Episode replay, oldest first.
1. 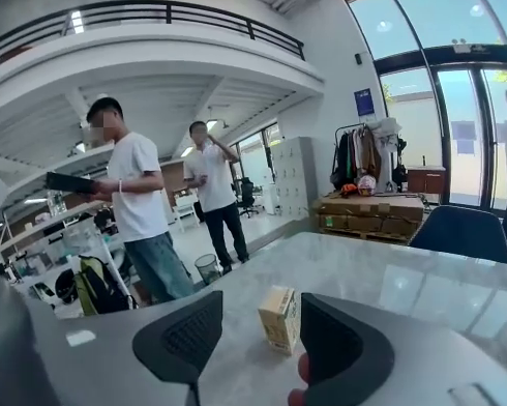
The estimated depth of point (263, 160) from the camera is 15.1 feet.
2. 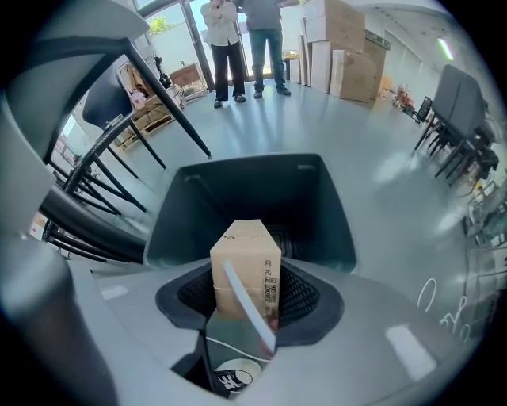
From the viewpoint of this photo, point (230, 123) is 2.9 feet away.
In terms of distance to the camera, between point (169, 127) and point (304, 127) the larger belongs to point (169, 127).
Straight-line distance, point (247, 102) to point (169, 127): 3.3 feet.
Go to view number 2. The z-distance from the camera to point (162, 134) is 3.7 feet.
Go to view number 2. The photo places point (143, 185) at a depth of 2.2 feet.
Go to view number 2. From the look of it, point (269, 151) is 2.0 feet from the camera.
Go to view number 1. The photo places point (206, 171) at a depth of 4.6 feet.
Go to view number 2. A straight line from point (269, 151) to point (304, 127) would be 1.2 feet long.
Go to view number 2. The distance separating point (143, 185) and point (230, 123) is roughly 2.7 feet.
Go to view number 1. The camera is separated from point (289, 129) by 11.0 feet.
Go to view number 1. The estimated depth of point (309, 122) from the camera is 9.5 feet.
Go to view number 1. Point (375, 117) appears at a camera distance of 6.3 feet.
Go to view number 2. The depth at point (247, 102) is 3.8 feet.
